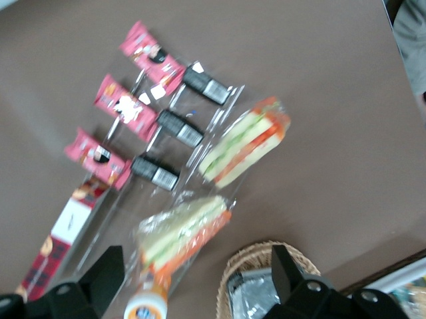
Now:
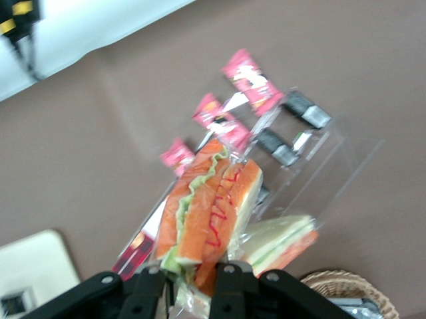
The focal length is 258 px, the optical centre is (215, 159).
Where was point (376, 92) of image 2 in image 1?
[285, 61]
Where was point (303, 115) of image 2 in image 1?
[204, 92]
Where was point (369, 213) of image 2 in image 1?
[290, 183]
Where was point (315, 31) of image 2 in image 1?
out of view
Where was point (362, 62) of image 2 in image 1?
[269, 30]
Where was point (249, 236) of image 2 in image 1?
[155, 227]
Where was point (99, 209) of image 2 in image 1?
[6, 217]
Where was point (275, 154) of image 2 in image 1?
[179, 136]
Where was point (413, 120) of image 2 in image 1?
[321, 88]
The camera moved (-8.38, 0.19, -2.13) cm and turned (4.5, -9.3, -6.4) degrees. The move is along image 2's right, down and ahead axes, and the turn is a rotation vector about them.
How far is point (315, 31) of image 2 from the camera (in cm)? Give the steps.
In image 1: out of view, so can't triangulate
Estimated depth: about 51.2 cm
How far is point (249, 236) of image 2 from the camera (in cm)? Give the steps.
In image 1: (155, 227)
Lens distortion: small
Without the rotation = (155, 227) rotated by (-4.5, 9.3, 6.4) degrees = (189, 242)
Shift in x = 189 - 249 = -60 px
Pixels from centre = 189 - 215 = -26 px
Depth = (focal length * move right - pixels from centre * move ahead) / shift = (258 * (-8.38) - (-26) * (-2.13)) / (-60) = (-2162.04 - 55.38) / (-60) = -2217.42 / (-60) = 37.0 cm
